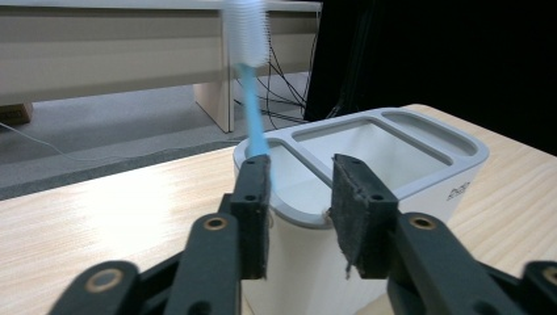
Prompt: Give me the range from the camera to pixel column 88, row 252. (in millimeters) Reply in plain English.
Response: Its depth is about 219 mm.

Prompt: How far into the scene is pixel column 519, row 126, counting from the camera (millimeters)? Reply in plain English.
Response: It's roughly 896 mm from the lens.

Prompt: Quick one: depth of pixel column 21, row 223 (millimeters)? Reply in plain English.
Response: Roughly 237 mm.

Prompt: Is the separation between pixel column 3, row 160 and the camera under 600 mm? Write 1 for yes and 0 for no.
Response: 0

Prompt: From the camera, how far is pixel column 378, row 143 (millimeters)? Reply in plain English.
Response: It's roughly 206 mm from the lens.

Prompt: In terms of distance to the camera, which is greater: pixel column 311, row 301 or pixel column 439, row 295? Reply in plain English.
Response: Pixel column 311, row 301 is more distant.

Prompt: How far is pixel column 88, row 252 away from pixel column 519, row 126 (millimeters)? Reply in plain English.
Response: Roughly 1148 mm.

